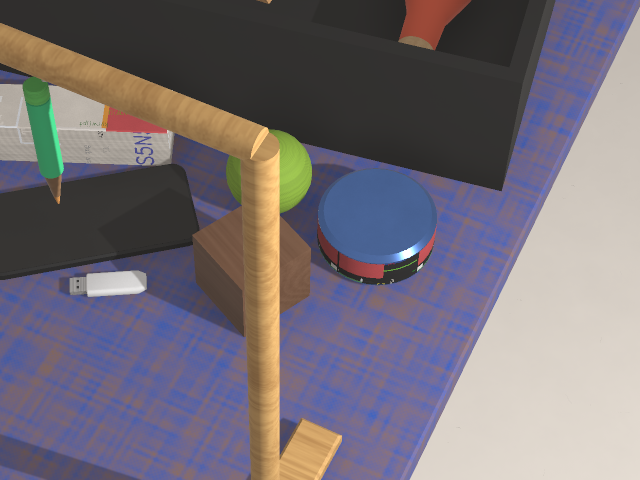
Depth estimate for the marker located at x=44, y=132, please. 27.3 inches
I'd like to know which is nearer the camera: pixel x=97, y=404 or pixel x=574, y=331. pixel x=97, y=404
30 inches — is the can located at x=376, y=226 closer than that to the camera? nope
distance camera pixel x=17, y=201 43.0 inches
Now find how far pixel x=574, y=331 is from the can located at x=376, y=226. 30.3 inches
